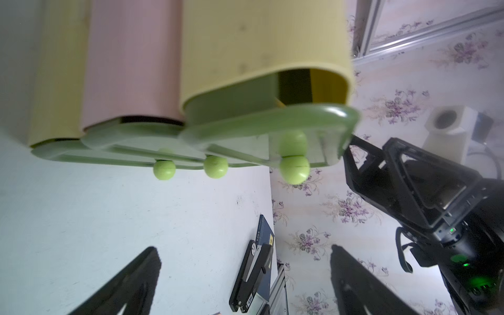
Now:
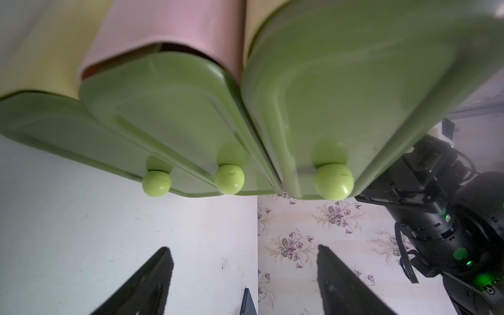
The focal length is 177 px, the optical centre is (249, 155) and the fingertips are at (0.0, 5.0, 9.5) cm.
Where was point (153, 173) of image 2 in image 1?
[160, 162]
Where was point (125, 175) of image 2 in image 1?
[139, 165]
